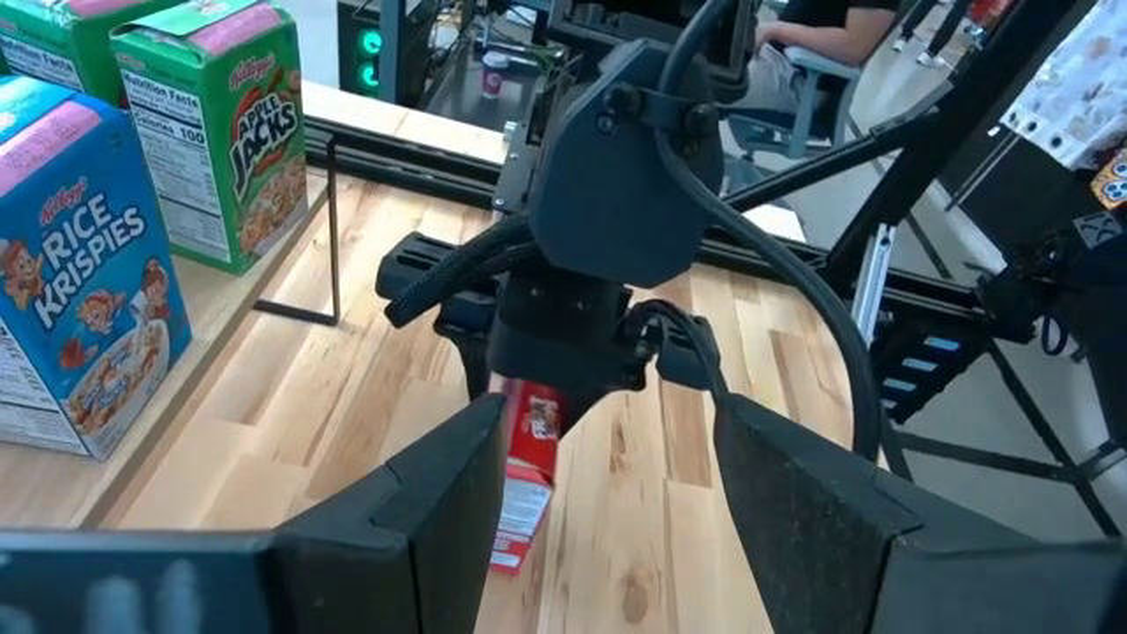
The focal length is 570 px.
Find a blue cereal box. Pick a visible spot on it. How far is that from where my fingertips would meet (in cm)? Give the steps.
Where the fingertips would meet: at (620, 421), depth: about 11.0 cm
Blue cereal box: at (95, 333), depth: about 20.8 cm
Ahead = object depth - fingertip depth = 20.8 - 11.0 = 9.8 cm
Right of the fingertips: about -18.4 cm
Down from the fingertips: about -1.5 cm
Distance = sqrt(ahead^2 + right^2 + down^2) = sqrt(9.8^2 + (-18.4)^2 + (-1.5)^2) = 20.9 cm
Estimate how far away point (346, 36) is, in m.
1.989
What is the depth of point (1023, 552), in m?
0.043
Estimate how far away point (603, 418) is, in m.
0.494
